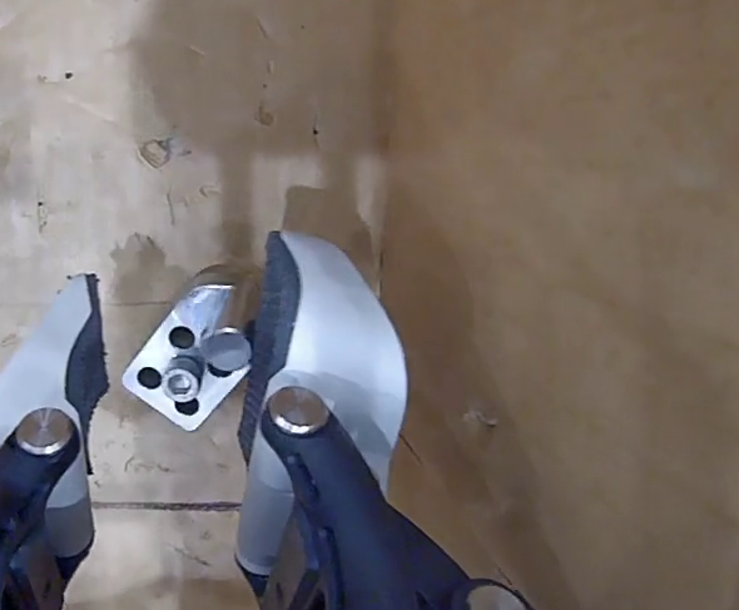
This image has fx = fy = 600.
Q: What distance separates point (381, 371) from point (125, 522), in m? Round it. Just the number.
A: 0.13
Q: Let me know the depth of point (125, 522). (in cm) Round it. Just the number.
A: 18
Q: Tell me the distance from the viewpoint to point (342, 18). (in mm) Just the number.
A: 164
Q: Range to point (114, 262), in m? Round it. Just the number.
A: 0.16
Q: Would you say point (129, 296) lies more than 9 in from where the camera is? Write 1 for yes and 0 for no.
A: 0
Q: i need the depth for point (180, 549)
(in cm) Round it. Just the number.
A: 19
